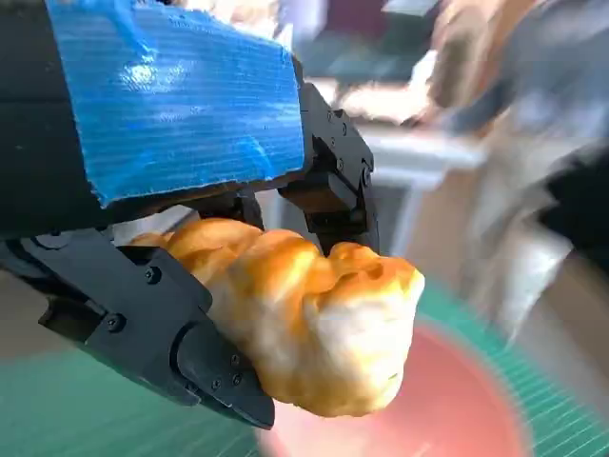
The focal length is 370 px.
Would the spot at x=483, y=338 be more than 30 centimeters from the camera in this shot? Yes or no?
Yes
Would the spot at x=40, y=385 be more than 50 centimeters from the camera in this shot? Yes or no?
No
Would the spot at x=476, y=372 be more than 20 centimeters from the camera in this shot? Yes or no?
Yes
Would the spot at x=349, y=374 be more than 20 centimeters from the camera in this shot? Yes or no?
No
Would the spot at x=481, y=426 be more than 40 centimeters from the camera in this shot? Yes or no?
No
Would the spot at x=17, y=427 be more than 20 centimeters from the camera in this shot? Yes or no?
Yes
